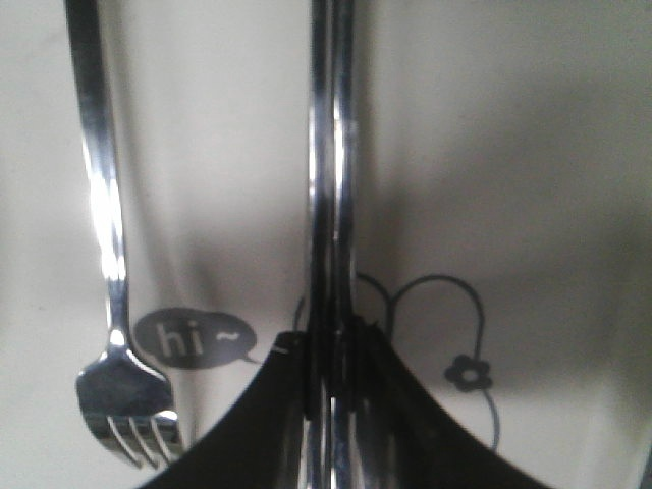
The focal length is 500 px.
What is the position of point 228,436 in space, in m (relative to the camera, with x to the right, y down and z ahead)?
(-0.014, 0.030, 0.074)

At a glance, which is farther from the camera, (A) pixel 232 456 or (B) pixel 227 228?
(B) pixel 227 228

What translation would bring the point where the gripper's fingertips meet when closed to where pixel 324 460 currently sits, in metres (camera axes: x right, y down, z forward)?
(-0.003, 0.028, 0.017)

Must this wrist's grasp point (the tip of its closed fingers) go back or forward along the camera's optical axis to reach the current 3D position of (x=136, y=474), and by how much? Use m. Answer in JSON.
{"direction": "forward", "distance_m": 0.033}

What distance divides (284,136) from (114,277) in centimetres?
5.5

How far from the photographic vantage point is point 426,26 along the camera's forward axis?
0.103m

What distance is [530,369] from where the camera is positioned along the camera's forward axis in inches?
5.02

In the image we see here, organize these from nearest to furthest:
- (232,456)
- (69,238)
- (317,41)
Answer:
(232,456), (317,41), (69,238)

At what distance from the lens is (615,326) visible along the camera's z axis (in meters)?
0.123

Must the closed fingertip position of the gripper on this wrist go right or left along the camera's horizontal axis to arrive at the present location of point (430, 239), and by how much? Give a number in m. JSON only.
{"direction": "right", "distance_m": 0.022}

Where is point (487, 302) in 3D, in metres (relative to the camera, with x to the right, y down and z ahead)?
(0.040, 0.017, 0.122)

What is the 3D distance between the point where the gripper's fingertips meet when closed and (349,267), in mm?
24

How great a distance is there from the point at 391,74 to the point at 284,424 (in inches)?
2.85

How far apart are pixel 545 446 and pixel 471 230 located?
0.065 meters

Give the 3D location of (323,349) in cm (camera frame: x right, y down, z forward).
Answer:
(0.0, 2.9, 12.4)

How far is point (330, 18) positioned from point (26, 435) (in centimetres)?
14.2

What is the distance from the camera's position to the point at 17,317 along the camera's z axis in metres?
0.133

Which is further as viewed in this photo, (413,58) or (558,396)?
(558,396)

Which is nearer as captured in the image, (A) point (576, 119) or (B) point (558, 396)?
(A) point (576, 119)

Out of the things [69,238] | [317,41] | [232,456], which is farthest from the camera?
[69,238]

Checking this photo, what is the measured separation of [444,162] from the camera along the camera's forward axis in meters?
0.112

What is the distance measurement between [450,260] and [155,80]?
0.257 ft

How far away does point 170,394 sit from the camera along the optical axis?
0.122 m

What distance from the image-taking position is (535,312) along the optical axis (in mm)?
123

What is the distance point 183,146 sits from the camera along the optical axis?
11.5 centimetres

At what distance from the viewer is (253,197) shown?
11.8cm
